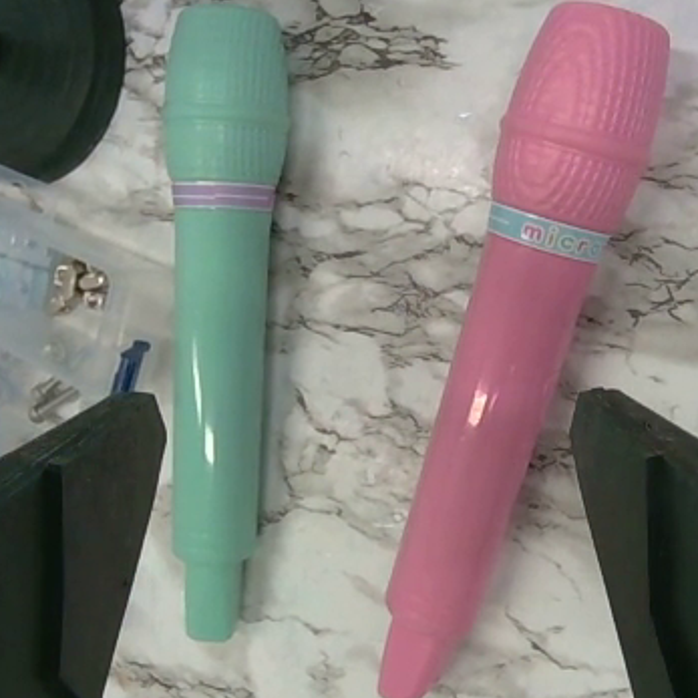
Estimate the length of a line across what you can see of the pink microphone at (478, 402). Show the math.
True size ≈ 22.5 cm
Endpoints: (380, 673), (621, 10)
Size in the image = √((621 − 380)² + (673 − 10)²) = 705 px
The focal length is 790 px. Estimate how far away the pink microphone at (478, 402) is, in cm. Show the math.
Depth = focal length × true size ÷ size in the image = 790 × 22.5 ÷ 705 = 25.2 cm
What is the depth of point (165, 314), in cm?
32.8
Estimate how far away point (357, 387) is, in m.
0.296
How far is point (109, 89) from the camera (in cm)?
32.9
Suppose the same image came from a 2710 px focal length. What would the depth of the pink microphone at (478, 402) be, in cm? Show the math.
Depth = focal length × true size ÷ size in the image = 2710 × 22.5 ÷ 705 = 86.5 cm
